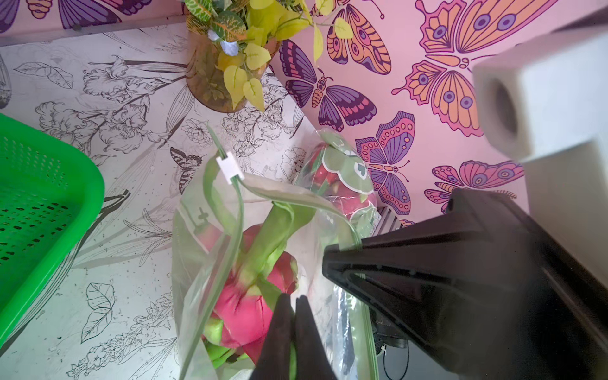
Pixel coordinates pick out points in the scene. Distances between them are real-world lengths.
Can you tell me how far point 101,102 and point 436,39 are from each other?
61.8cm

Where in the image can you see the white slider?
(230, 168)

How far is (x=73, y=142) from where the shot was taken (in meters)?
0.332

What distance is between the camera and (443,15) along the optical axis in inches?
15.05

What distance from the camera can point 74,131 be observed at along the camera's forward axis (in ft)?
1.106

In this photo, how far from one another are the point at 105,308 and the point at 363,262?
1.193 feet

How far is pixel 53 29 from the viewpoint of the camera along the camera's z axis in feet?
1.258

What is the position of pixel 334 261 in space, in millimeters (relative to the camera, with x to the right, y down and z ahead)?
(23, 41, 123)

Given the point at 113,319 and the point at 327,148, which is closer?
the point at 113,319

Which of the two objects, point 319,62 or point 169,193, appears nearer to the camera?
point 169,193

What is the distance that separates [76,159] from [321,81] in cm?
53.0

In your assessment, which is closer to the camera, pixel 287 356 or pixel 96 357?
pixel 287 356

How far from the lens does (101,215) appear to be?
321mm

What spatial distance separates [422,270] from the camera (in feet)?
0.322

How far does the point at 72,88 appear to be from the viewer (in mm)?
355

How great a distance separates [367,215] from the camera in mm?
471

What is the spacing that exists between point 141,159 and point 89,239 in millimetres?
136

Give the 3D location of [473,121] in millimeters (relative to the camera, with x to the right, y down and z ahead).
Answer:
(365, -124, 432)
